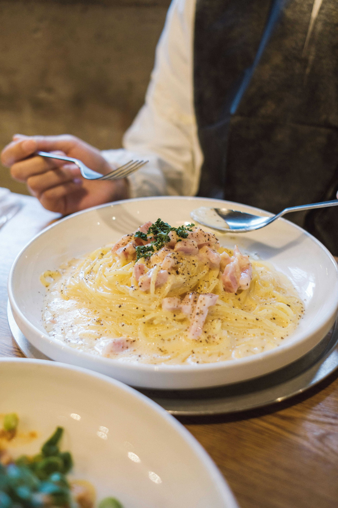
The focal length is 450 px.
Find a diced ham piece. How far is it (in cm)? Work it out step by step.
Position in the image: (237, 272)
Edge pixels: (232, 292), (241, 253)
Span in pixels = sqrt((241 - 232)^2 + (292 - 253)^2) = 40 px
Real span: about 3.0 cm
Distance = focal length * real span / span in pixels = 450 * 3.0 / 40 = 33.8 cm
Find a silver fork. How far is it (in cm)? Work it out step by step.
Position in the image: (98, 175)
Edge pixels: (36, 154), (137, 170)
Span in pixels = sqrt((137 - 36)^2 + (170 - 154)^2) = 102 px
Real span: about 9.8 cm
Distance = focal length * real span / span in pixels = 450 * 9.8 / 102 = 43.2 cm
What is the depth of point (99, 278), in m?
0.36
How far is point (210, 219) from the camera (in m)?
0.40
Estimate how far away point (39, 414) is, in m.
0.24
